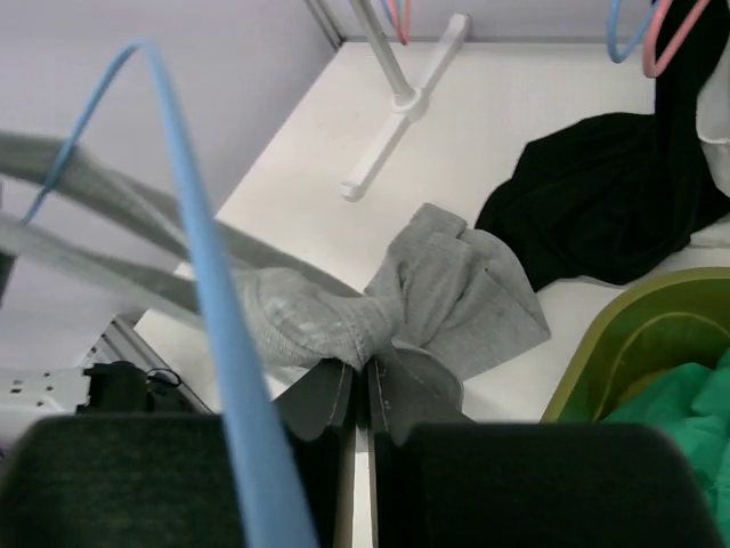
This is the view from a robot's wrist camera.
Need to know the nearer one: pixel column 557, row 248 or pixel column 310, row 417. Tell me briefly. Going with pixel column 310, row 417.
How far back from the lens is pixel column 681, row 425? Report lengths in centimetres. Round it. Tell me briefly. It's about 27 centimeters away.
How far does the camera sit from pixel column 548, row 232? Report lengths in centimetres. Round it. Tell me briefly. Pixel column 548, row 232 sits about 48 centimeters away.
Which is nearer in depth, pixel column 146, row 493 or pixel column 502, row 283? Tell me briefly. That would be pixel column 146, row 493.
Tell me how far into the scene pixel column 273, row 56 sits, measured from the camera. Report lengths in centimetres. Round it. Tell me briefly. That's 88 centimeters.
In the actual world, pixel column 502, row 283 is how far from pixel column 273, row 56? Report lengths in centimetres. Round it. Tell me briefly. ~68 centimeters
